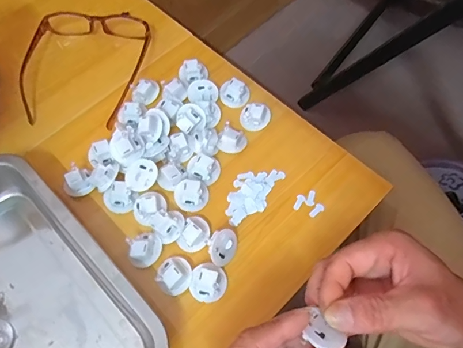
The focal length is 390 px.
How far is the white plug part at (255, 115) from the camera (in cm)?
41.4
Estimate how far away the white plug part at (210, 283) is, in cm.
34.1
